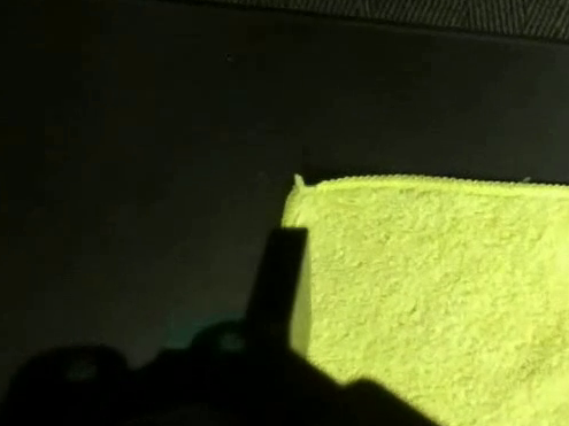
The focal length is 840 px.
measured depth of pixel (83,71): 35.0 cm
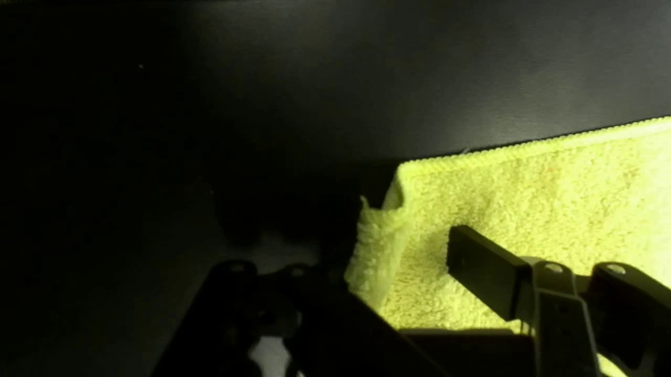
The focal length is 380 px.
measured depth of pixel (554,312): 9.4 cm
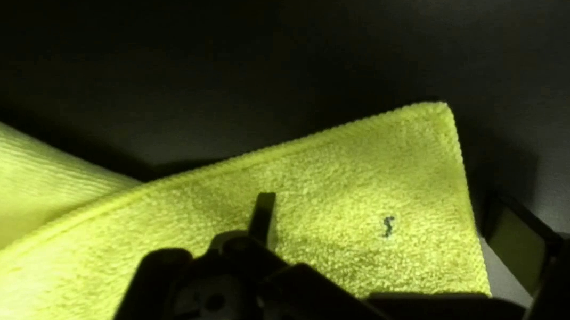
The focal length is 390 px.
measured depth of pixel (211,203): 16.4 cm
